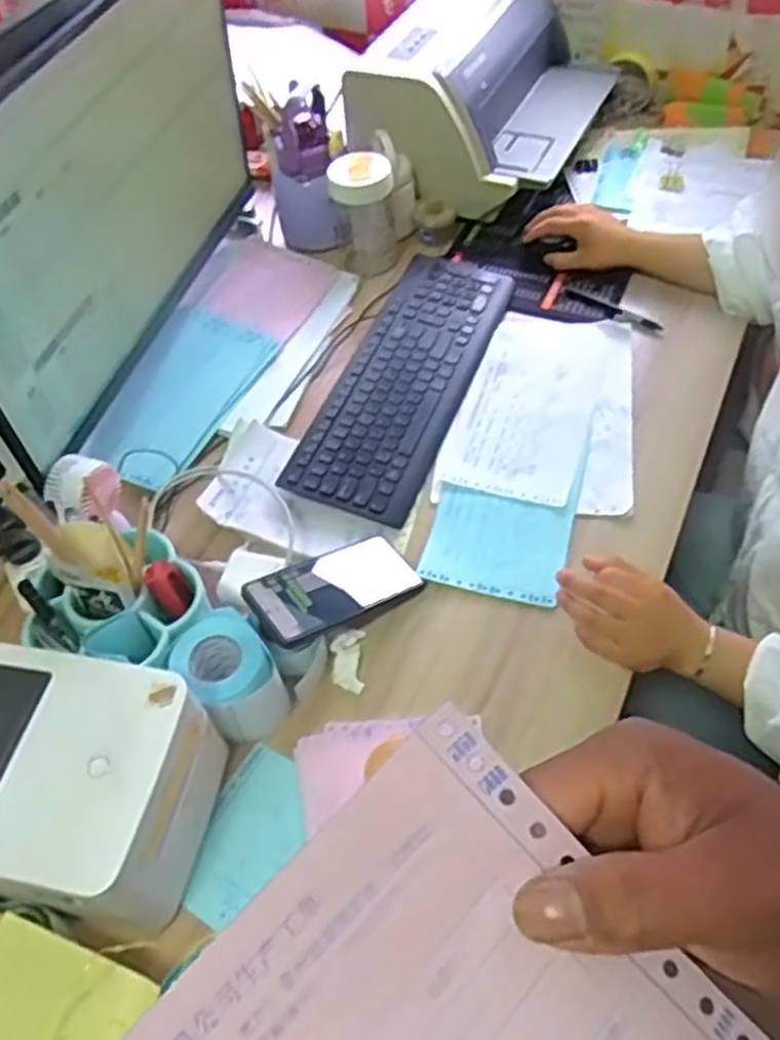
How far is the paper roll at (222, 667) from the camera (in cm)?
69.6
